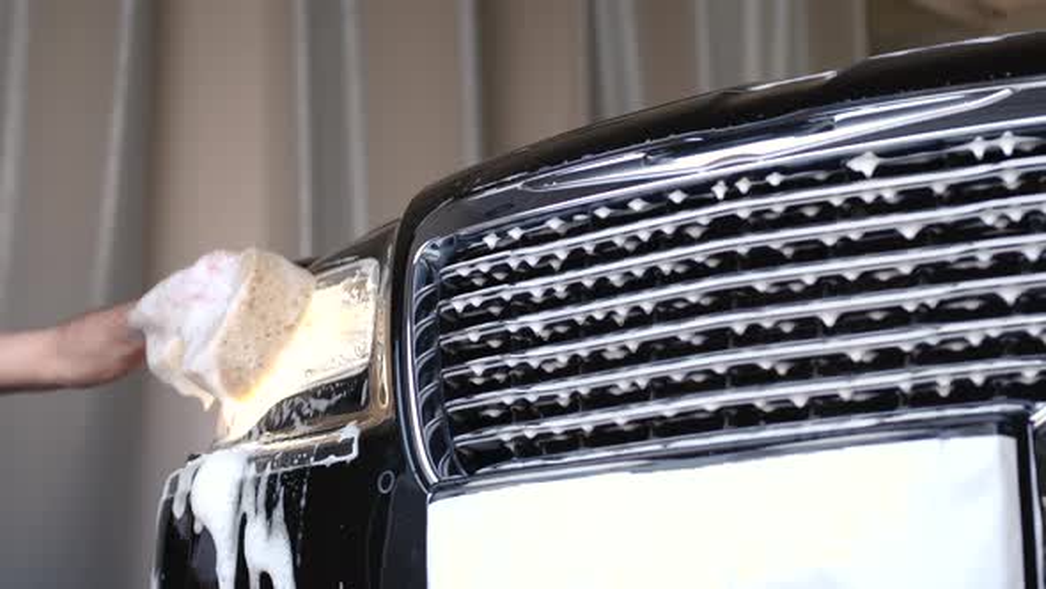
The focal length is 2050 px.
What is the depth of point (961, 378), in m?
1.525
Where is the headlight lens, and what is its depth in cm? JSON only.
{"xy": [318, 343], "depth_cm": 193.9}
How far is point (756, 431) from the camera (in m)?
1.595
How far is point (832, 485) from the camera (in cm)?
152.1
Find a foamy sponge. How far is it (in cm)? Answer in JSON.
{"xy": [222, 321], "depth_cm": 193.9}
